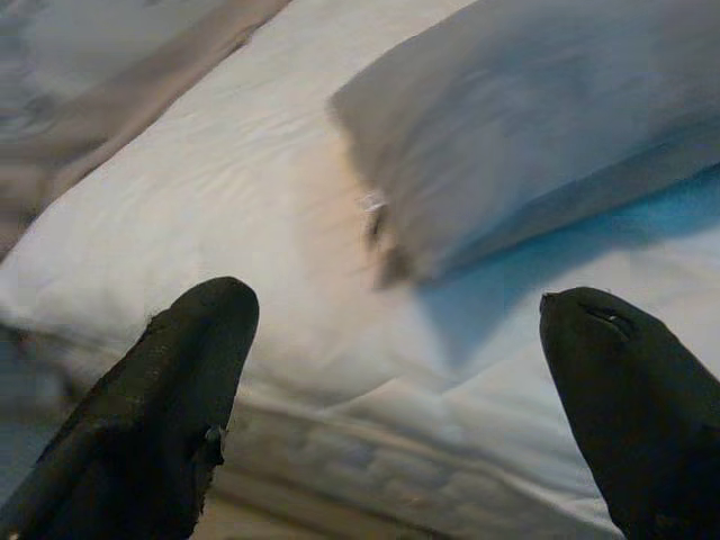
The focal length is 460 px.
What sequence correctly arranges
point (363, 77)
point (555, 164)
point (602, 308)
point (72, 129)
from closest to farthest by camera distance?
point (602, 308), point (555, 164), point (363, 77), point (72, 129)

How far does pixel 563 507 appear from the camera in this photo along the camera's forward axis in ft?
1.00

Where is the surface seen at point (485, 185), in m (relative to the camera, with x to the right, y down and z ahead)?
(0.067, -0.049, 0.254)

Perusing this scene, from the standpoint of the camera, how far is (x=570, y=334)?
0.09 meters

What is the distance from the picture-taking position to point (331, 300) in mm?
360

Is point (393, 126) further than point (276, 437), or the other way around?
point (276, 437)

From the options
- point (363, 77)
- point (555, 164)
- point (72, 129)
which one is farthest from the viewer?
point (72, 129)

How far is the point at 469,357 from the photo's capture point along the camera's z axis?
12.53 inches

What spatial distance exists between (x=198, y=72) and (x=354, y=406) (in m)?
0.69

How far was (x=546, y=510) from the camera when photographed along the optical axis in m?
0.32

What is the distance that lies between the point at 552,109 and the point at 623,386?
219mm

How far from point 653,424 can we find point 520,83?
9.13 inches

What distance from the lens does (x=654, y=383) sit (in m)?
0.07

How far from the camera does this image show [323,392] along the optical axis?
348 millimetres

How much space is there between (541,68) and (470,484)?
27.9 centimetres

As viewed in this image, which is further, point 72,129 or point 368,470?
point 72,129

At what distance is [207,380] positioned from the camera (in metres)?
0.07

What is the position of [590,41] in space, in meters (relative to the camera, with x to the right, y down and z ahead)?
(0.128, -0.132, 0.257)

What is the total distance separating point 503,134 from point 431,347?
15.1cm

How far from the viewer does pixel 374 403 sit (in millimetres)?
335

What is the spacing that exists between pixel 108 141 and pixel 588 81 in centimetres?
65.8

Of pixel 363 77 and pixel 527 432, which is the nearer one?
pixel 527 432

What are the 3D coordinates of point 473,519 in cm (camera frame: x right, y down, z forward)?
(9.3, 21.0, 38.8)
